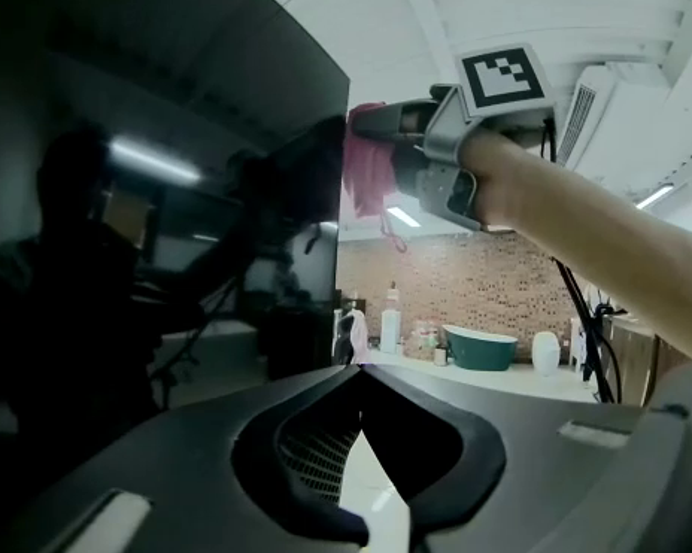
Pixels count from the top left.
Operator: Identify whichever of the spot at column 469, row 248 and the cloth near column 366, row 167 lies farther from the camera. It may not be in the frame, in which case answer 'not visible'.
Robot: The spot at column 469, row 248.
